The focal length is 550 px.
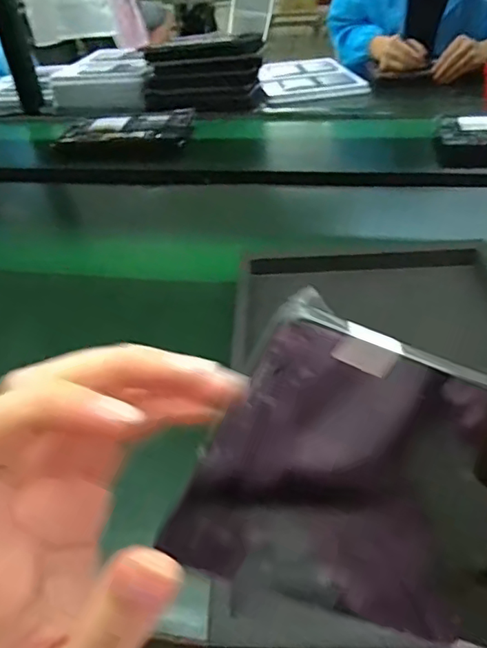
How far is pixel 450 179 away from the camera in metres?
0.948

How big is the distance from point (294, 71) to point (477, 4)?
1.642 ft

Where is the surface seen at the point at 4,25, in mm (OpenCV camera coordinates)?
(-565, -707, 1263)

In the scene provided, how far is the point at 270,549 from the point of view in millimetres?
543

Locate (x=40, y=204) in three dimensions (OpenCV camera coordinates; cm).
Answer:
(-52.1, -30.7, 139.1)

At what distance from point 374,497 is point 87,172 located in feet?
3.202

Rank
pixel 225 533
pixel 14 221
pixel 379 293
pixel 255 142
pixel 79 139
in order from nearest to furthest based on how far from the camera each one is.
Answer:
pixel 225 533 → pixel 379 293 → pixel 79 139 → pixel 255 142 → pixel 14 221

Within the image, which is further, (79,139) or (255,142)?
(255,142)

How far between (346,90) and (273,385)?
1085mm

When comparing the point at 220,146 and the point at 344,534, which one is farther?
the point at 220,146

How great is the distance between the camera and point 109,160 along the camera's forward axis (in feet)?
3.970

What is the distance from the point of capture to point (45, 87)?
4.440 feet

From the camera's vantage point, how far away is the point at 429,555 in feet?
1.817

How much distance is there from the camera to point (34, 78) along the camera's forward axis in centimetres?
131.8

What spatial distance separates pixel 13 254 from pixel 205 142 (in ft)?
1.984

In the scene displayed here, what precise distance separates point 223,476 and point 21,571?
1.267 ft

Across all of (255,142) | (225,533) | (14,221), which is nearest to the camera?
(225,533)

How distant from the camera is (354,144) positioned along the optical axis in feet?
4.282

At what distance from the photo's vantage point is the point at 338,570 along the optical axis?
553mm

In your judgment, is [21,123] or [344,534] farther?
[21,123]

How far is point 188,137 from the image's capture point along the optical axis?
116.5 centimetres

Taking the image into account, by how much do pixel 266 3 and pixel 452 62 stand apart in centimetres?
47.2

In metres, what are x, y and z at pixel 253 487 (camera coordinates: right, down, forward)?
(0.009, 0.155, 0.527)
